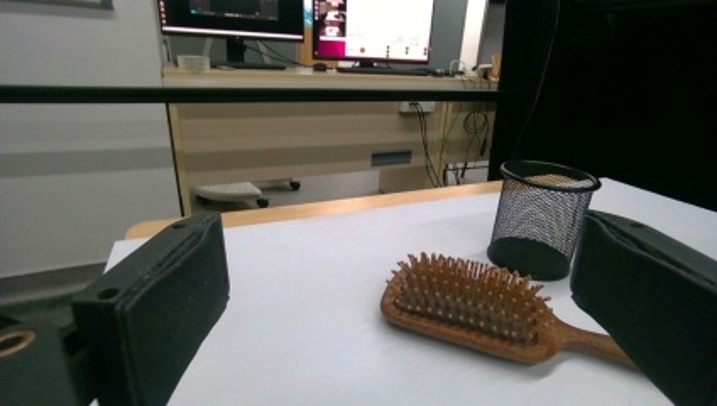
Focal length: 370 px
What's the camera-distance offset of point column 269, row 202 beyond point column 173, row 115, in cm? 79 cm
Which is the closer of the two, point column 558, row 205 or point column 638, row 305? point column 638, row 305
Depth of point column 153, row 219 from the viewer, in cm? 136 cm
Would you say point column 318, row 61 sits under 100 cm away from the camera? no
How far back from the lens is point column 362, row 186, in cm? 241 cm
How far is point column 558, row 205 to point column 318, row 61, in cm? 163 cm
